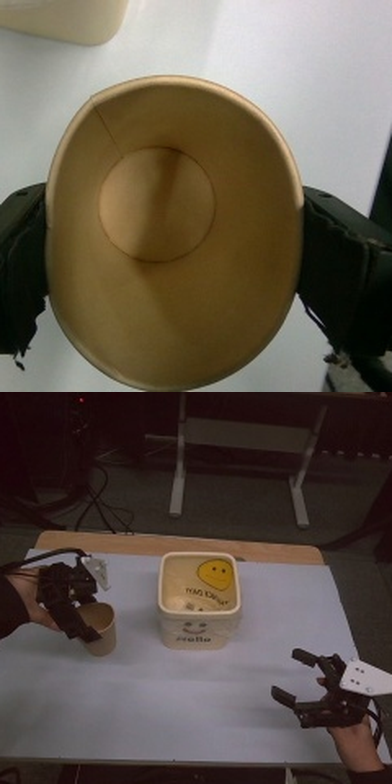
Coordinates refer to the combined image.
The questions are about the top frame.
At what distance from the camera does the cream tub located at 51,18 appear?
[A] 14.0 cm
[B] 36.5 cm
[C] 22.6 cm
[C]
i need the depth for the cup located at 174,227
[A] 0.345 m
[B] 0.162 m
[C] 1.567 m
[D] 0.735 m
[B]
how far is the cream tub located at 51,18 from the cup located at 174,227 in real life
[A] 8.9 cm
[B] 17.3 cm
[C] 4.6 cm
[B]
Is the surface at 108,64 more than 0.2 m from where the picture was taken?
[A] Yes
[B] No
[A]
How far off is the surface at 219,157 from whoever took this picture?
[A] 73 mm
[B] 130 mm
[B]
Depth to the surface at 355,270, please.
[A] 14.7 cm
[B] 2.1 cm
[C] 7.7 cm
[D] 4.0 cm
[C]
